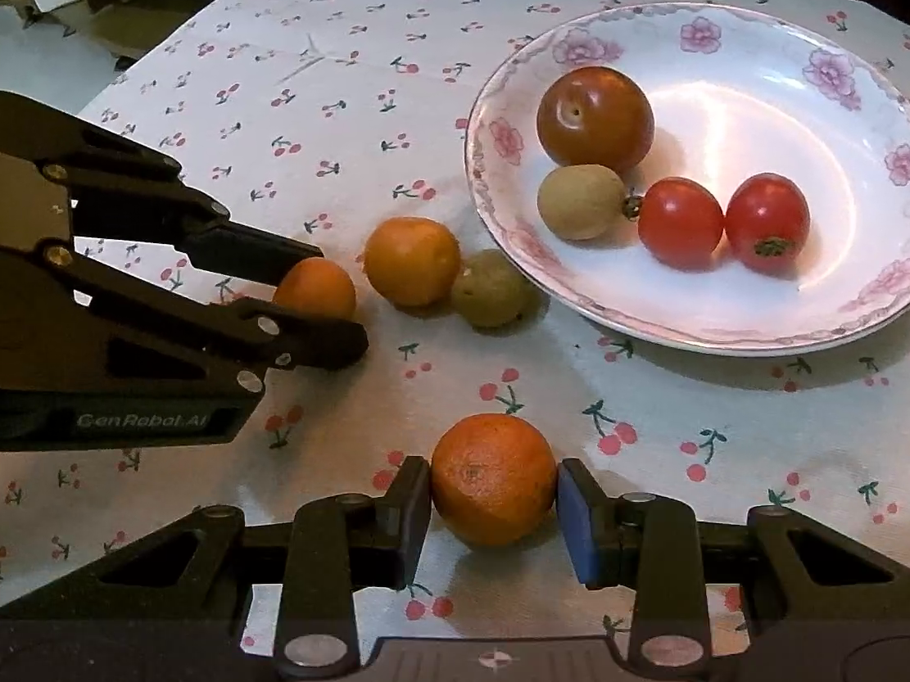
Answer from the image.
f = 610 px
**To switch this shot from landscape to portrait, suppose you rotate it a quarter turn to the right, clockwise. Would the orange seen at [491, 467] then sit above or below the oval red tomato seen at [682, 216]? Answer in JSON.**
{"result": "above"}

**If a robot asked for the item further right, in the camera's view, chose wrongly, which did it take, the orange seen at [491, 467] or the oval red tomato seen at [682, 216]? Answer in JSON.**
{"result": "the orange"}

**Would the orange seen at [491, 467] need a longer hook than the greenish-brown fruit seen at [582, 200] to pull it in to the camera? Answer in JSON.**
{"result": "no"}

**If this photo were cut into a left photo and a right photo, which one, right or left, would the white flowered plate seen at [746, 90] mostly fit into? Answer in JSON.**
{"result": "right"}

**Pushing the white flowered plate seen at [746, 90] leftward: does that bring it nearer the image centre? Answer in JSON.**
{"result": "yes"}

